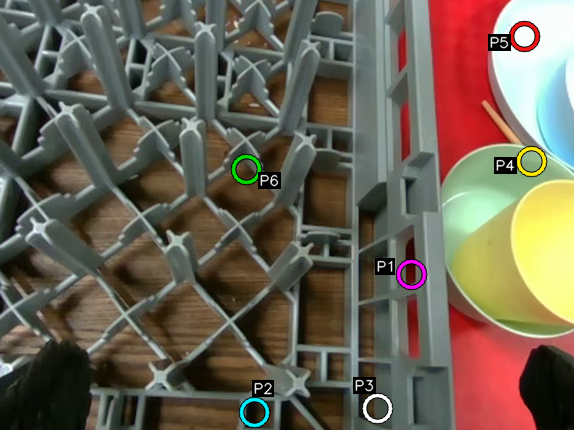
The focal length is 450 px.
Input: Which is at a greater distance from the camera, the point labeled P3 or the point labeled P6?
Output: point labeled P6
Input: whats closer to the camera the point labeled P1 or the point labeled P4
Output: point labeled P1
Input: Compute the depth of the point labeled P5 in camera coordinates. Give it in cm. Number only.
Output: 36.7
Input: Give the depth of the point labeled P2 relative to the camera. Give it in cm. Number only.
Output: 24.8
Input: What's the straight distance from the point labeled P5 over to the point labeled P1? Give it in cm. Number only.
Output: 25.6
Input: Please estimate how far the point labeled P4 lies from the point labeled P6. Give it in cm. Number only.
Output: 18.6
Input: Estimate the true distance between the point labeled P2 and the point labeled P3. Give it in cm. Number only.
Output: 6.8
